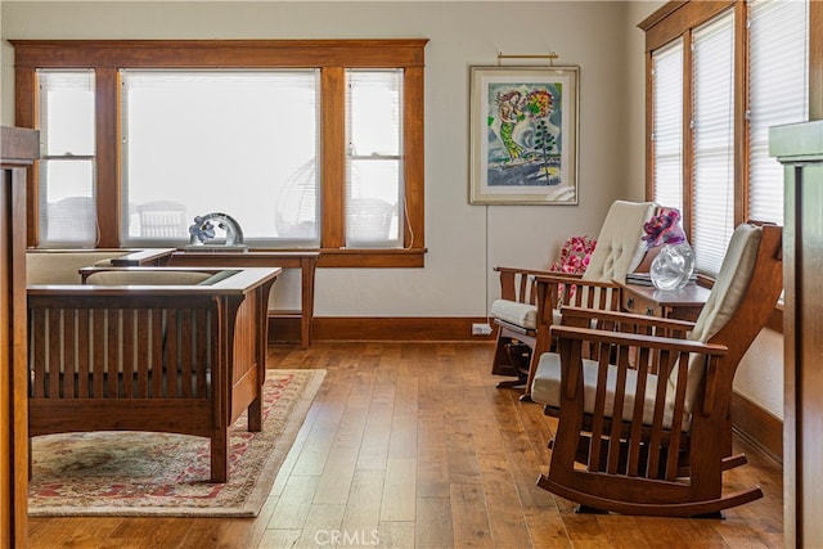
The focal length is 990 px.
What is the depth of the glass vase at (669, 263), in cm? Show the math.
Endpoints: (672, 244), (672, 290)
Real size ≈ 22.1 cm
Size in the image = 290 − 244 = 46 px
Distance = focal length × real size ÷ size in the image = 990 × 22.1 ÷ 46 = 475.6 cm
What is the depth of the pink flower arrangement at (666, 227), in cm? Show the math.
Endpoints: (642, 237), (686, 237)
Real size ≈ 22.5 cm
Size in the image = 686 − 642 = 44 px
Distance = focal length × real size ÷ size in the image = 990 × 22.5 ÷ 44 = 506.2 cm
